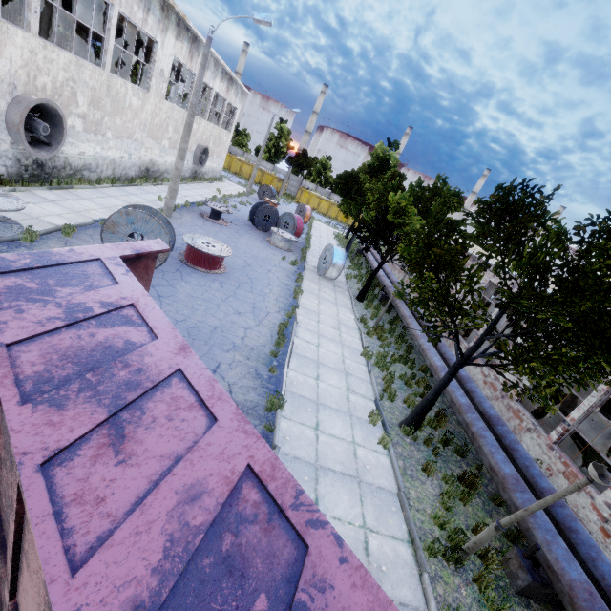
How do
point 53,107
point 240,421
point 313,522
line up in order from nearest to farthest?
point 313,522, point 240,421, point 53,107

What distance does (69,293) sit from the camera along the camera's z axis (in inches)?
127

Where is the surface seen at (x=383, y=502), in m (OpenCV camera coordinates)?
(1.64, 4.15, 6.43)

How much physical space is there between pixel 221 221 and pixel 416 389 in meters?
16.1

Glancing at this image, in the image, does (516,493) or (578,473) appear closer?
(516,493)

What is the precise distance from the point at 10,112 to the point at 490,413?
64.0 ft

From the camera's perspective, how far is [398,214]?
48.1ft

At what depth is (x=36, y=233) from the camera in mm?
9602

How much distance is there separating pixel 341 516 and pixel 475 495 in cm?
383

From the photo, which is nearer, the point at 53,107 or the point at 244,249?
the point at 53,107

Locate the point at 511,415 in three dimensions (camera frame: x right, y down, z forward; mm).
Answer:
(7581, 4063, 11258)

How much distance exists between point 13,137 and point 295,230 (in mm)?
15537

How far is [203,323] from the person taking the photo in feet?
31.0

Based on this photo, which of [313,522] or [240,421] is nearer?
[313,522]

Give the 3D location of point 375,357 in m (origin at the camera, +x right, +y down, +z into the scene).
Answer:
(2.84, 2.10, 12.34)

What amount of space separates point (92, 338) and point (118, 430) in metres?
1.08

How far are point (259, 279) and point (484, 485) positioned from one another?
1123 cm

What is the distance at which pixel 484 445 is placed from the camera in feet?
25.6

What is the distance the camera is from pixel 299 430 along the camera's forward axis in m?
7.23

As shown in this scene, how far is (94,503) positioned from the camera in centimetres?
176

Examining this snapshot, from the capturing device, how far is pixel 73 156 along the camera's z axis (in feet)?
48.7

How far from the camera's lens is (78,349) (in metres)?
2.65

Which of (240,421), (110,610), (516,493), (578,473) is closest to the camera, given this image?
(110,610)
